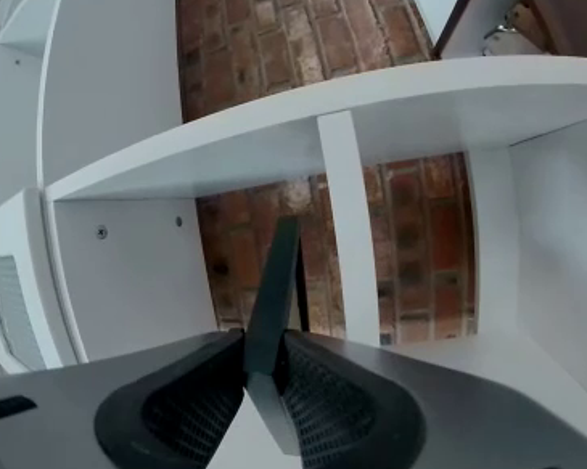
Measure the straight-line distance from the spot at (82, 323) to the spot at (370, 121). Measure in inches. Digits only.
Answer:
11.1
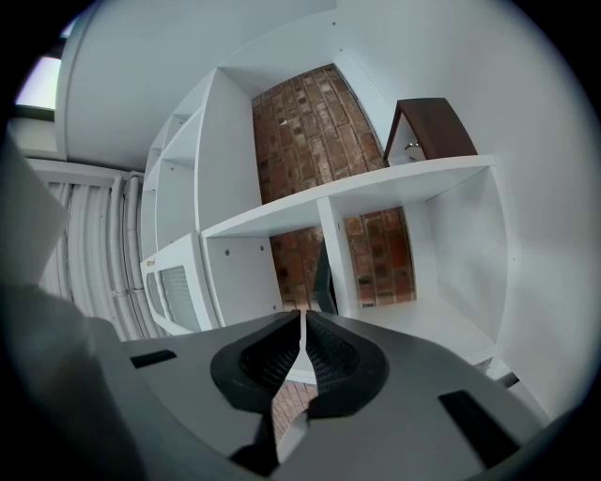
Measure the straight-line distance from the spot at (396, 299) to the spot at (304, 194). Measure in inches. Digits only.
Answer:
18.0
